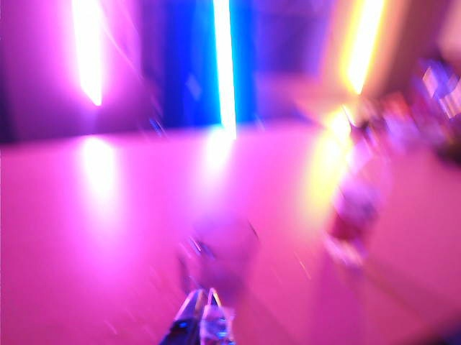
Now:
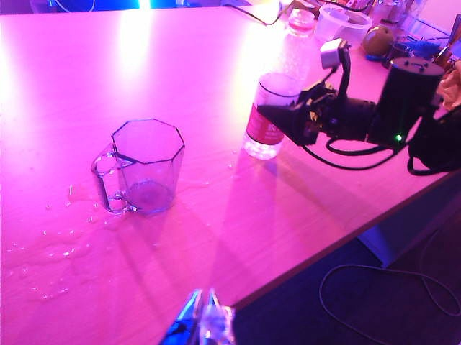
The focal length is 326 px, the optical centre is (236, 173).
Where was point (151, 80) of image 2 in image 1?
[234, 186]
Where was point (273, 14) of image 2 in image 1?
[345, 132]
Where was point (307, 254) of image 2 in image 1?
out of view
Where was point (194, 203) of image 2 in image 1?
[269, 299]
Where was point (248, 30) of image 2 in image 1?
[320, 143]
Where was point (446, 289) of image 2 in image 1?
out of view
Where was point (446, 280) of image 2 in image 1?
out of view
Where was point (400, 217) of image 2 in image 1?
out of view
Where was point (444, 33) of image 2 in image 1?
out of view
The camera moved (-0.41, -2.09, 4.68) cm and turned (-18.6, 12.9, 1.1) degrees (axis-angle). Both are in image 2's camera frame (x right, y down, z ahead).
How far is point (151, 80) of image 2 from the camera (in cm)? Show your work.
Same point in image 1: (234, 186)
Lens distortion: small
Without the rotation = (234, 186) rotated by (18.6, -12.9, -1.1) degrees = (156, 77)
Shift in x = 156 - 151 = 5 px, too small to triangulate
Depth by eye ≈ 66.4 cm
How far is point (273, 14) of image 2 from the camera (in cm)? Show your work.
Same point in image 1: (345, 132)
Lens distortion: small
Without the rotation = (345, 132) rotated by (18.6, -12.9, -1.1) degrees = (272, 19)
Shift in y = 19 - 14 = 5 px, too small to triangulate
Depth by eye ≈ 108.7 cm
